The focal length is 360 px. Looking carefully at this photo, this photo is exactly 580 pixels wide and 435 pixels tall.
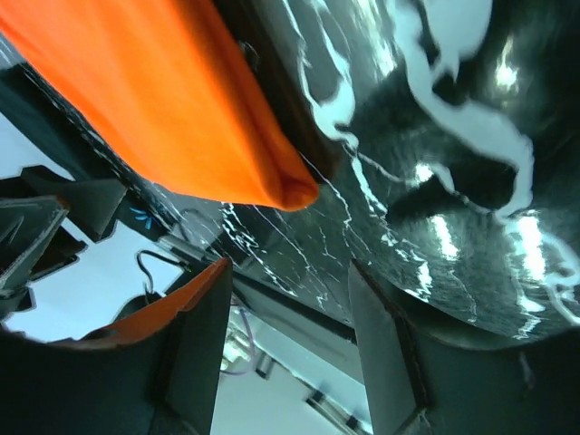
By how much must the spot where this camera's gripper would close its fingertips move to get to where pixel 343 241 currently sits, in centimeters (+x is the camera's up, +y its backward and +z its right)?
(0.9, -2.8, 2.6)

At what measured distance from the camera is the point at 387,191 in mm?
126

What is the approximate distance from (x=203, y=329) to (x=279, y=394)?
2061 mm

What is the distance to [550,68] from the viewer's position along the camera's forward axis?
0.218 ft

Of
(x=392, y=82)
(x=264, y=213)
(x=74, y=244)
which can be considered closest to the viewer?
(x=392, y=82)

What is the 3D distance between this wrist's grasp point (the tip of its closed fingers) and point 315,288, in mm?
121

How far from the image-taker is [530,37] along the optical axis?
6.5 cm

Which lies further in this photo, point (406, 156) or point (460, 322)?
point (460, 322)

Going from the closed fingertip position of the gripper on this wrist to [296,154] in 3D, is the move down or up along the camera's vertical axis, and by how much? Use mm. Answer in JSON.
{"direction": "up", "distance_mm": 46}

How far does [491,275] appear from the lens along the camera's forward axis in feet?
0.399

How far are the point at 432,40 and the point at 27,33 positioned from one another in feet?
0.809

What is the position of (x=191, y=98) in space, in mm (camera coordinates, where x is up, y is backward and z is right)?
(46, -132, -38)

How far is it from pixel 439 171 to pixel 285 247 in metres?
0.150

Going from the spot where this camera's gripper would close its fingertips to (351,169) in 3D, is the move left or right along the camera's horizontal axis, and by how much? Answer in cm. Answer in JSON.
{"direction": "right", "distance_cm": 2.3}

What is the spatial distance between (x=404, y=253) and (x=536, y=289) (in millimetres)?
49

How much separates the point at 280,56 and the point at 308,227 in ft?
0.326

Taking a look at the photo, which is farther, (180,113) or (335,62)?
(180,113)

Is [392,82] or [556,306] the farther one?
[556,306]

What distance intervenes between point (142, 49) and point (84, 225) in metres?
0.255

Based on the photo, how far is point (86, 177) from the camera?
0.464m

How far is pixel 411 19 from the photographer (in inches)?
3.01

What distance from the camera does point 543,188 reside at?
3.37 inches

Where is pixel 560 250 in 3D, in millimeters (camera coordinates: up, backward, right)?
(-8, -95, 73)

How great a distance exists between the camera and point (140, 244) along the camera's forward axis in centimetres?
79.5

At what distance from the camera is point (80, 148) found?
1.413 feet

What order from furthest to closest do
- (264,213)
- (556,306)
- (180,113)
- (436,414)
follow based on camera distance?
1. (264,213)
2. (180,113)
3. (556,306)
4. (436,414)

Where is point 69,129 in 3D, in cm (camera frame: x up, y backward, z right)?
(10.9, -41.3, -26.4)
